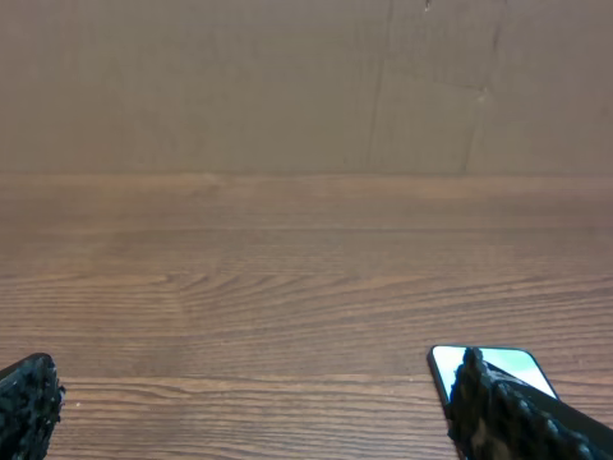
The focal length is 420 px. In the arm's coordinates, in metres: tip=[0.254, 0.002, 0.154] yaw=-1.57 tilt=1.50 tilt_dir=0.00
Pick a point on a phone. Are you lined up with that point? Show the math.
Phone: at (517, 366)
Where the gripper would land, going straight down: below the picture
Error right in the picture: about 0.185 m
Error up in the picture: about 0.143 m
Picture right, in the arm's axes = (cos(yaw), sin(yaw)) = (cos(-1.57), sin(-1.57)) = (0.001, -1.000)
Picture up, in the arm's axes = (-sin(yaw), cos(yaw)) = (1.000, 0.001)
Move = error right * picture right + error up * picture up = 0.185 * (0.001, -1.000) + 0.143 * (1.000, 0.001) = (0.143, -0.185) m
Goal = tip + move = (0.254, 0.002) + (0.143, -0.185) = (0.397, -0.183) m
Distance to move = sqrt(0.143^2 + (-0.185)^2) = 0.234 m
Lined up (within 0.02 m)? 0.234 >= 0.02, so no
